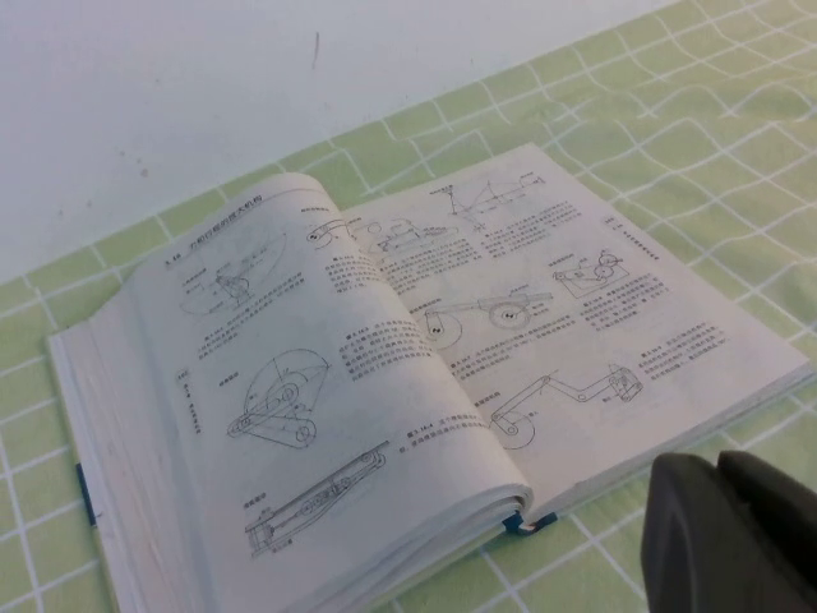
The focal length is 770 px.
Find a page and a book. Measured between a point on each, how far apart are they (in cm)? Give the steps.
Page: at (594, 351), depth ≈ 44.8 cm
Book: at (319, 396), depth ≈ 40.9 cm
Gap in the image plane ≈ 15.7 cm
Depth gap = 44.8 - 40.9 = 3.9 cm
Distance = sqrt(gap in the image plane^2 + depth gap^2) = sqrt(15.7^2 + 3.9^2) = 16.2 cm
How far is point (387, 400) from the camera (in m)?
0.391
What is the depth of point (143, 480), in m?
0.428
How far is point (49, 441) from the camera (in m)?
0.460
